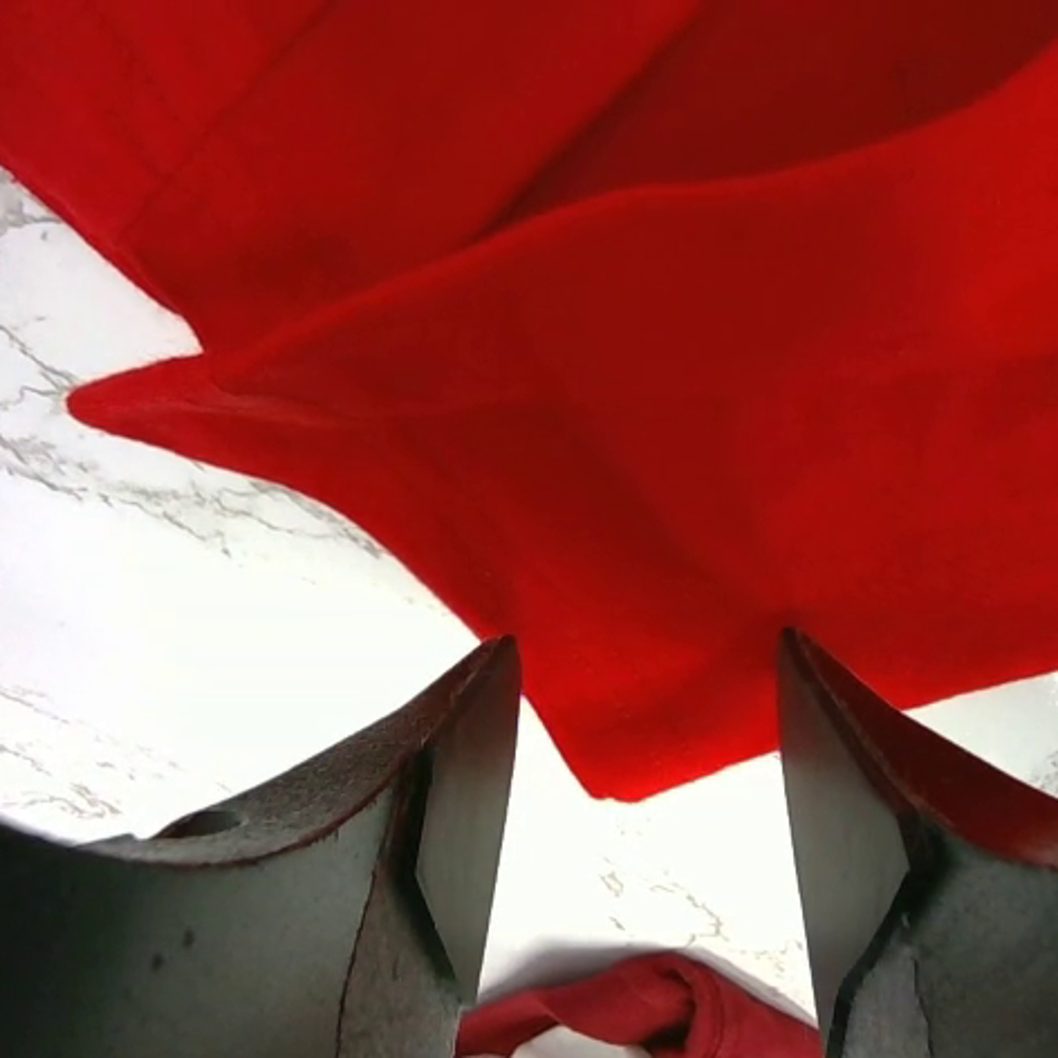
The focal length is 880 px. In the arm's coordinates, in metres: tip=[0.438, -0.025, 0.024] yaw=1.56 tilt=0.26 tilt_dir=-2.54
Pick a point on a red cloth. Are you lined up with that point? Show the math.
Red cloth: pixel (664, 1003)
Going straight down, the gripper lands at: (649, 624)
Gap right in the picture: about 0.003 m
Gap up in the picture: about -0.141 m
Picture right, in the arm's axes = (cos(yaw), sin(yaw)) = (cos(1.56), sin(1.56)) = (0.011, 1.000)
Picture up, in the arm's axes = (-sin(yaw), cos(yaw)) = (-1.000, 0.011)
Move = gap right * picture right + gap up * picture up = 0.003 * (0.011, 1.000) + (-0.141) * (-1.000, 0.011) = (0.141, 0.001) m
New position = tip + move = (0.438, -0.025) + (0.141, 0.001) = (0.579, -0.024) m
Length of the move = sqrt(0.141^2 + 0.001^2) = 0.141 m
Lined up (within 0.02 m)? 0.141 >= 0.02, so no
